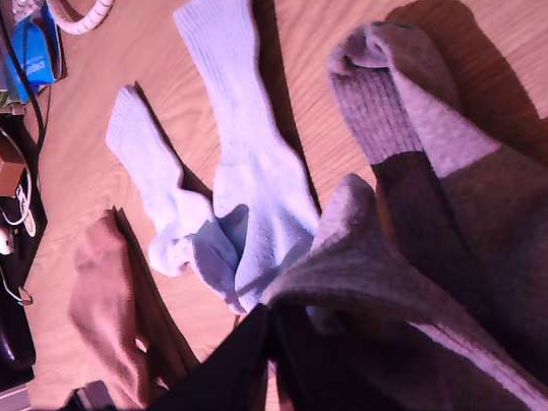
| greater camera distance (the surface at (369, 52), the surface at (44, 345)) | the surface at (44, 345) |
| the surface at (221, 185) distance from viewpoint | 294 millimetres |
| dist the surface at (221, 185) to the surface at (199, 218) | 42 millimetres |
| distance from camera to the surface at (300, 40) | 242 millimetres |
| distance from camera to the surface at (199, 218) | 324 millimetres |
